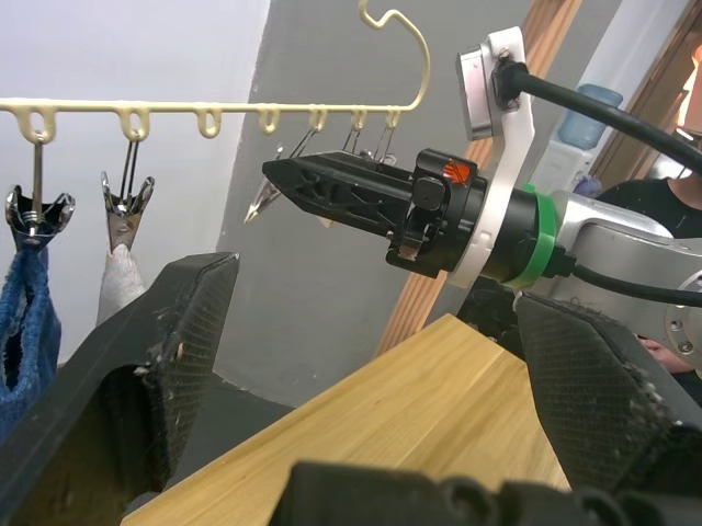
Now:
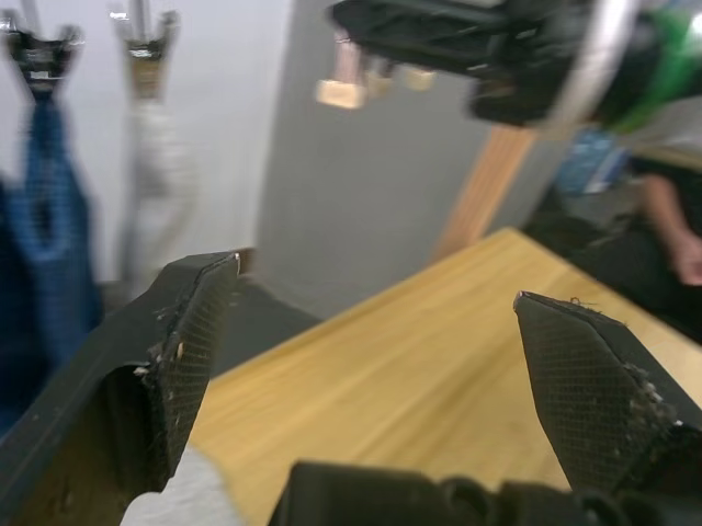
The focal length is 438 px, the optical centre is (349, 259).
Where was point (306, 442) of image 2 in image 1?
out of view
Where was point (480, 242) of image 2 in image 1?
[425, 329]
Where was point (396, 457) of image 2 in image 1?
out of view
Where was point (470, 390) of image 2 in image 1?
hidden
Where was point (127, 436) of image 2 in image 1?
on the gripper
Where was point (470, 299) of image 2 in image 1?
[417, 387]
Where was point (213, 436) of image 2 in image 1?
out of view
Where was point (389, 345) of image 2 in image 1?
[345, 439]
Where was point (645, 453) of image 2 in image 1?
on the gripper
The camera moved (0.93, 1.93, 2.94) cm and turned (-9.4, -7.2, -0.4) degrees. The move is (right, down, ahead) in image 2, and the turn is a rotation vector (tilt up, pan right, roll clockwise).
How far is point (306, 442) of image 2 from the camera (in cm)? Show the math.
Match in image 1: out of view, so can't triangulate
Depth by eye ≈ 25.8 cm
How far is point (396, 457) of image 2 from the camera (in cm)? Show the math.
Match in image 1: out of view, so can't triangulate
Depth by eye ≈ 27.2 cm
